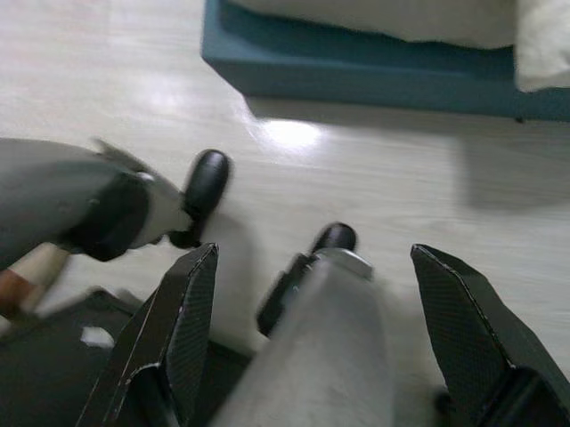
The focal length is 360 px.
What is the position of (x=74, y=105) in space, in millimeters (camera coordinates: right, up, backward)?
(-421, 205, -719)

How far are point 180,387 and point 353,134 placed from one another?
58.3 centimetres

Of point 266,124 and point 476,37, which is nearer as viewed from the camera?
point 476,37

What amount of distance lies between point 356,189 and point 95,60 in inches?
22.53

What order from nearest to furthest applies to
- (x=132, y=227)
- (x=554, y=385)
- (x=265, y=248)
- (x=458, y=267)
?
(x=554, y=385)
(x=458, y=267)
(x=132, y=227)
(x=265, y=248)

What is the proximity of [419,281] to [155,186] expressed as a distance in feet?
1.044

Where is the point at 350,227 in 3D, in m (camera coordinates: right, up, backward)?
(0.108, -0.032, -0.596)

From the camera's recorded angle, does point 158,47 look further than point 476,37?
Yes

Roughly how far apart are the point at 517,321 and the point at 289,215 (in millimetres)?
551

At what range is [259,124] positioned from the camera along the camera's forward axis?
2.128ft

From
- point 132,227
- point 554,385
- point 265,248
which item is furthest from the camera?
point 265,248

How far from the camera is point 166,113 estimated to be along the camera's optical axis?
0.685 metres

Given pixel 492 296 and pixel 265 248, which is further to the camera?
pixel 265 248

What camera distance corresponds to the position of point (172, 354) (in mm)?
69

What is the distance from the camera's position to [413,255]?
115mm

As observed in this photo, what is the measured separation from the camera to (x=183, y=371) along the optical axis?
0.075 metres

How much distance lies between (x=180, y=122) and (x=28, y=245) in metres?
0.481

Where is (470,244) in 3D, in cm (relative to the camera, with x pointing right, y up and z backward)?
(29.8, -5.8, -57.6)

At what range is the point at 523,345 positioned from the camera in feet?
0.227

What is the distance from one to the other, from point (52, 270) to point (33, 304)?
0.069 meters

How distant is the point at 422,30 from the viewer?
0.349m

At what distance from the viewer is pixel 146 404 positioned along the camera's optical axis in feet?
0.220

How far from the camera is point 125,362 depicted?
0.218ft
